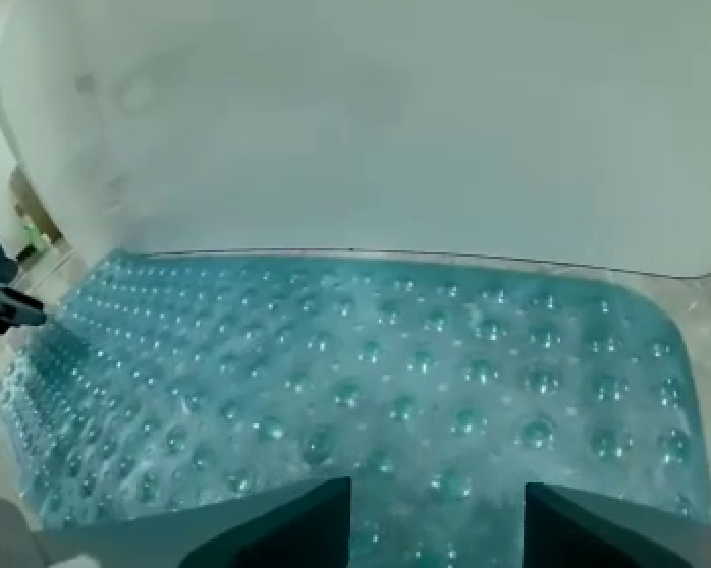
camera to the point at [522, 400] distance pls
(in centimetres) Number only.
16.3
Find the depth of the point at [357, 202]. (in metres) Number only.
0.313
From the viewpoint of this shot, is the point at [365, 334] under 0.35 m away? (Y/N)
Y.
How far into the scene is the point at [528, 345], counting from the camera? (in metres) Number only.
0.193
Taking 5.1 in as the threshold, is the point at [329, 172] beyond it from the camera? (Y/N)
Y.
